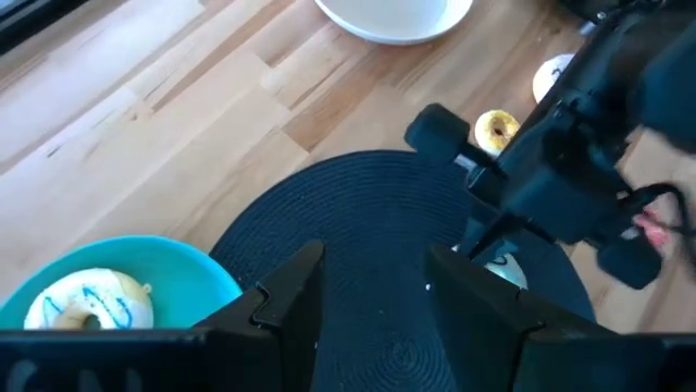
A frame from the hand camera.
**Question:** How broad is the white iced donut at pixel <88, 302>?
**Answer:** To fit around the white iced donut at pixel <88, 302>, the fingers should spread 1.4 inches.

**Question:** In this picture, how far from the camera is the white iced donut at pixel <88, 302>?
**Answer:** From the lens, the white iced donut at pixel <88, 302> is about 10.1 inches away.

